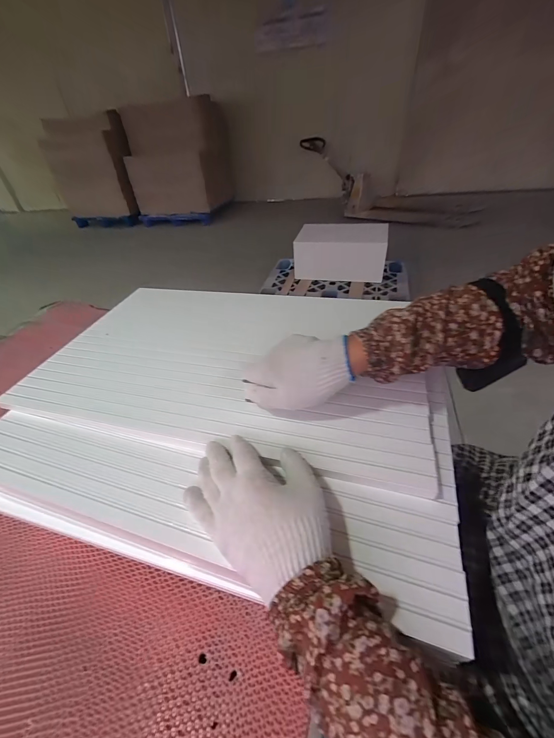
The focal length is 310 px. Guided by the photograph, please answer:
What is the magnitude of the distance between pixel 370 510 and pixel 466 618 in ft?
0.331

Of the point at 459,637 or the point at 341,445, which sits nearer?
the point at 459,637

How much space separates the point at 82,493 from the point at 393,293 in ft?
5.955

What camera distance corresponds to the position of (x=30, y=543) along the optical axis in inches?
14.46

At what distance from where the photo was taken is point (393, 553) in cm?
27.4

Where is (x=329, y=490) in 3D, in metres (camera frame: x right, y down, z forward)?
(0.055, 0.128, 0.321)

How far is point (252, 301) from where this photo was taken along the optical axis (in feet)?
2.072

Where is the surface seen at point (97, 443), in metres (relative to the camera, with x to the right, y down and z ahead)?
(-0.231, 0.097, 0.385)

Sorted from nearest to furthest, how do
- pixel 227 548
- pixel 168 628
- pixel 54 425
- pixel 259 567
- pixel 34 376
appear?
pixel 259 567 → pixel 227 548 → pixel 168 628 → pixel 54 425 → pixel 34 376

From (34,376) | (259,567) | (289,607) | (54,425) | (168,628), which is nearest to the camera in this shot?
(289,607)

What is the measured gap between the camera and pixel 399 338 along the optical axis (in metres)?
0.323

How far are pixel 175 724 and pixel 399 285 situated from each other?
1956mm

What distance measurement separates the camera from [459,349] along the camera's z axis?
0.340 meters

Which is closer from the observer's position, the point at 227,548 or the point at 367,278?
the point at 227,548

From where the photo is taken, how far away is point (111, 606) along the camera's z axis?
31.6cm

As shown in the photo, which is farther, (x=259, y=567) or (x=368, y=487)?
(x=368, y=487)

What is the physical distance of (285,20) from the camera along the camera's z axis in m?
1.983

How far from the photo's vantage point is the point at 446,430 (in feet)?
1.213

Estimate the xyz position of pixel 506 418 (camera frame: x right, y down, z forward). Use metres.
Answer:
(0.802, 0.177, 1.098)

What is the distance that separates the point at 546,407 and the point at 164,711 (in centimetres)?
126.5

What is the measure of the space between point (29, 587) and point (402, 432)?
0.461 m

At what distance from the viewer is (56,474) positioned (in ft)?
1.169

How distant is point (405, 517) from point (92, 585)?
0.349 m
